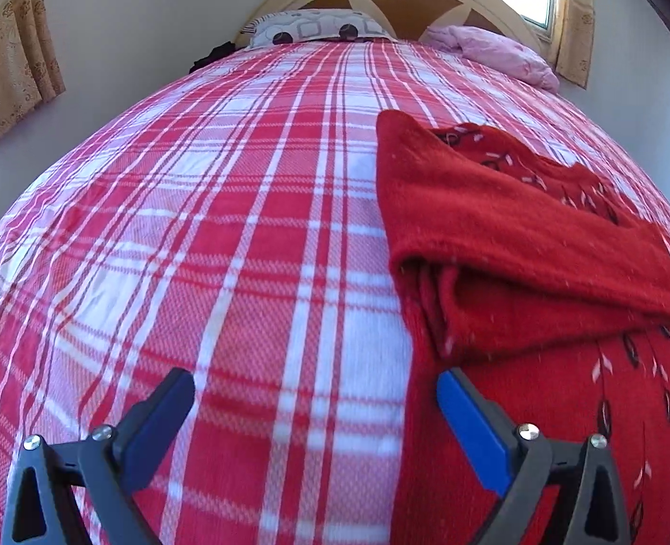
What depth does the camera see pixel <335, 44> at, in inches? Its depth is about 33.2 inches.
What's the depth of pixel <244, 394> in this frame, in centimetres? 11.4 centimetres.
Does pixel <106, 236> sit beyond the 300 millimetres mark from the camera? no
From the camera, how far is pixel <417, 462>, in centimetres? 9.3 centimetres from the camera.
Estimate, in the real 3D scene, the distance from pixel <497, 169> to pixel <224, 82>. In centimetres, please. About 51.2 centimetres, straight-line.
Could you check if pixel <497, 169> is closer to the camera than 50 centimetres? yes
